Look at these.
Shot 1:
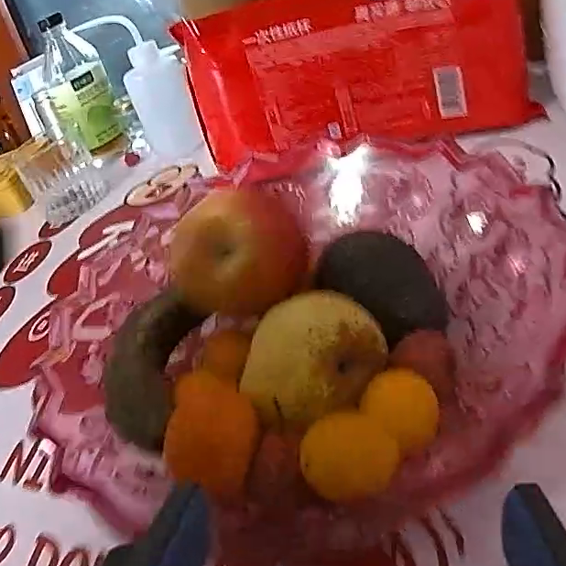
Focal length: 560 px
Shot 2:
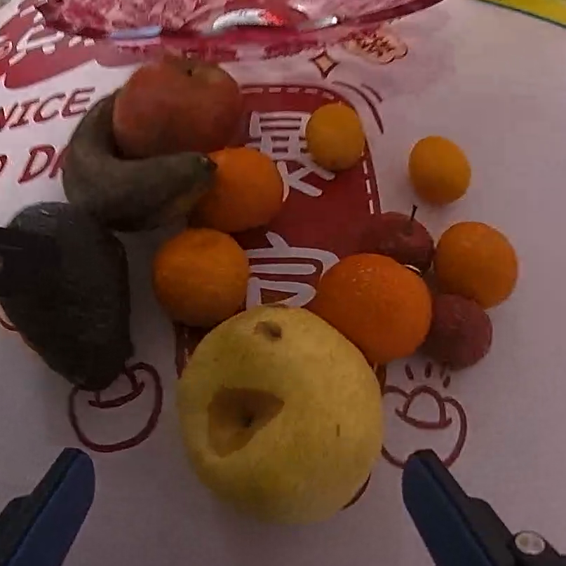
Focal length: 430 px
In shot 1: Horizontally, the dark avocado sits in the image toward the right.
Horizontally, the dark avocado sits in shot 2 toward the left.
